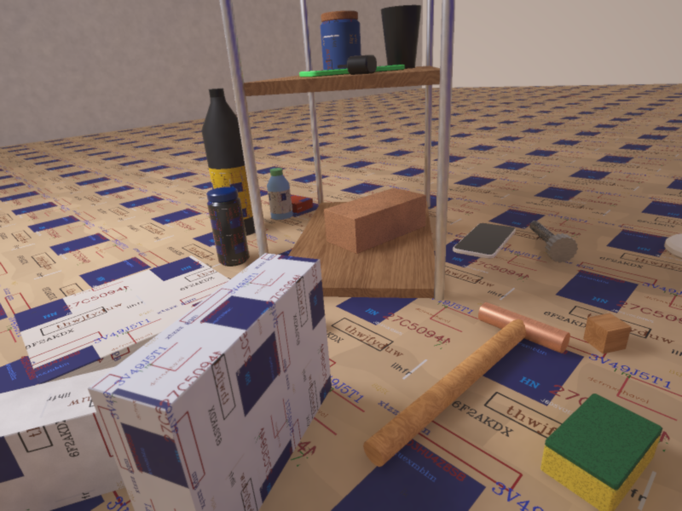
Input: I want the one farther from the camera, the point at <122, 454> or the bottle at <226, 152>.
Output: bottle at <226, 152>
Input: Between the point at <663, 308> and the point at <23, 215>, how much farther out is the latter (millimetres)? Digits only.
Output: 650
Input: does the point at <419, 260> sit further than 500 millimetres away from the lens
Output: Yes.
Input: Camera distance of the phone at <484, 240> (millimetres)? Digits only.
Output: 835
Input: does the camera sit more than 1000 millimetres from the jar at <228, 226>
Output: No.
